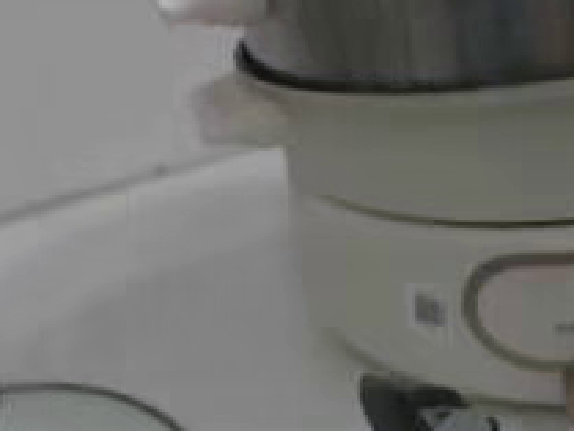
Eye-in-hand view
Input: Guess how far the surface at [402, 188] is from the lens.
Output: 14.7in
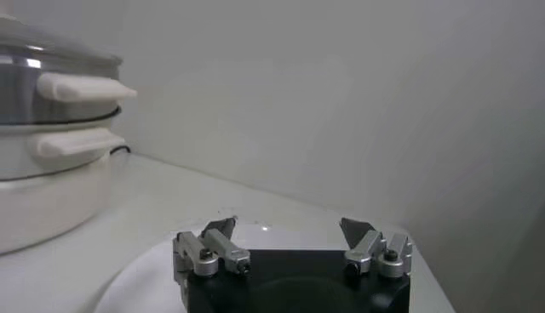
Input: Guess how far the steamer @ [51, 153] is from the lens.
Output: 10.9in
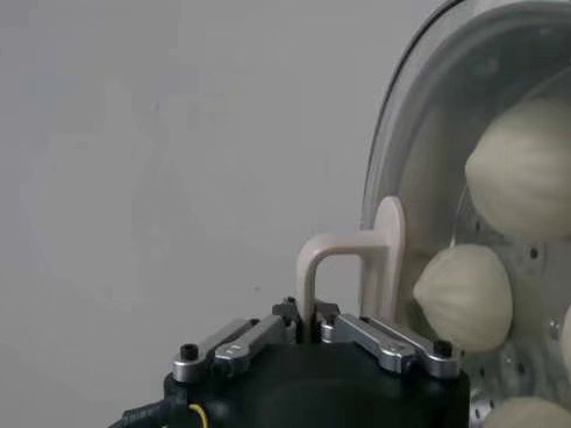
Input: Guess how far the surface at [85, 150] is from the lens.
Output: 19.4in
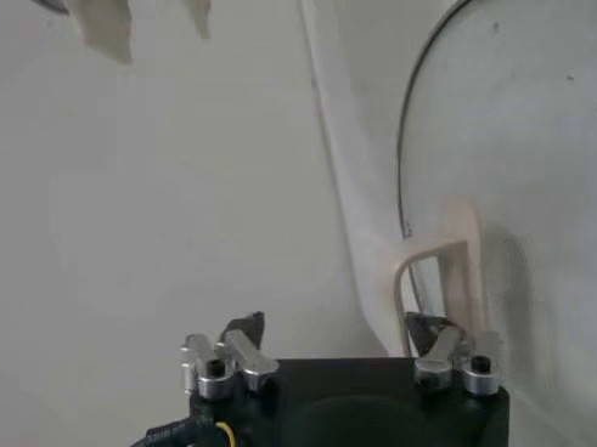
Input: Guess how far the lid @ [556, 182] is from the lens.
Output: 6.5in
